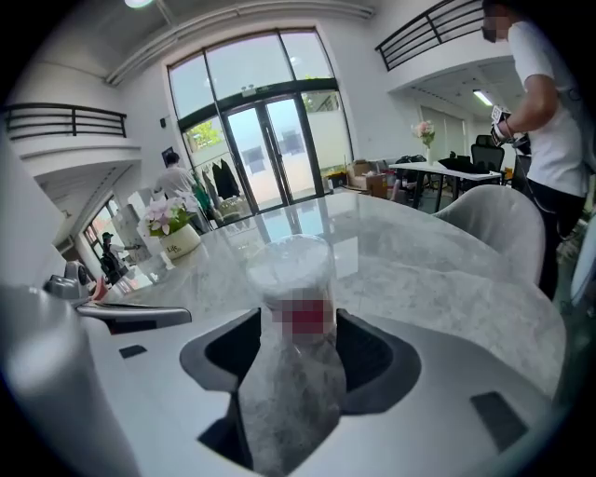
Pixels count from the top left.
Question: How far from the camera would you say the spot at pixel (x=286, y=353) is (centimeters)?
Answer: Maybe 10.0 centimeters.

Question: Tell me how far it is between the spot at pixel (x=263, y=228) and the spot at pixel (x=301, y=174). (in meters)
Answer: Around 2.825 meters.

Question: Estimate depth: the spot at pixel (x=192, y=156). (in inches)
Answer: Close to 88.5 inches.

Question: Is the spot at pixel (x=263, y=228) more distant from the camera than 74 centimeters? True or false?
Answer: False.

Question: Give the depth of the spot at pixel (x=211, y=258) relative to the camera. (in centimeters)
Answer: Roughly 29.5 centimeters.

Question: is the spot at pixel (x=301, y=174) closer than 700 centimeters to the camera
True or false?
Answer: True.

